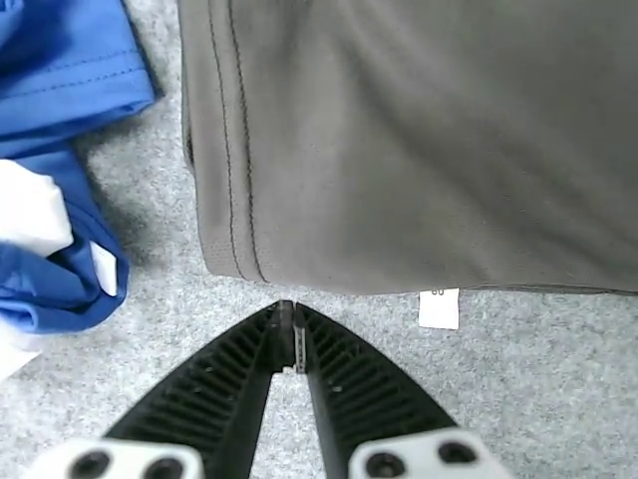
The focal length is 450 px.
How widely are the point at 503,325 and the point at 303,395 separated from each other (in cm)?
8.8

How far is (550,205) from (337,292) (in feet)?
0.279

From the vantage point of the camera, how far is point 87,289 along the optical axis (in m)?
0.152

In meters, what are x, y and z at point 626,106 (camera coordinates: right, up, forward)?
(0.110, 0.044, 0.156)

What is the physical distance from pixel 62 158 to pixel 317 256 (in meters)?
0.094

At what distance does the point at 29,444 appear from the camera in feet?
0.684

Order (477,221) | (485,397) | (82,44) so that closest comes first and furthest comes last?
(82,44), (477,221), (485,397)

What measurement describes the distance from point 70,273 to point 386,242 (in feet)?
0.350

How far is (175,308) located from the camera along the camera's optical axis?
0.184 meters

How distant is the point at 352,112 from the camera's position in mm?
158

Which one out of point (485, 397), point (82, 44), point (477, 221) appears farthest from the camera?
point (485, 397)

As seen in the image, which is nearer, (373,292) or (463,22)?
(463,22)

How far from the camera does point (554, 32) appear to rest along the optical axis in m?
0.149

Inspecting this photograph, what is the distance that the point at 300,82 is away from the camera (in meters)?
0.156

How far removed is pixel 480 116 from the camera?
6.22 inches

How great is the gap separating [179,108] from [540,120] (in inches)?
4.96

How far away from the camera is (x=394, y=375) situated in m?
0.098

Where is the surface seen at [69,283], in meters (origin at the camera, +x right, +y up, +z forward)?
(-0.076, -0.016, 0.145)

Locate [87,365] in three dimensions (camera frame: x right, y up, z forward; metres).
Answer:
(-0.094, -0.056, 0.193)

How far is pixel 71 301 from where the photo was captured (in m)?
0.145

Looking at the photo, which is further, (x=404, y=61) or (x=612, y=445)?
(x=612, y=445)

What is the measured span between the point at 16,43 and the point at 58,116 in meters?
0.023

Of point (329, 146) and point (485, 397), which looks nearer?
point (329, 146)
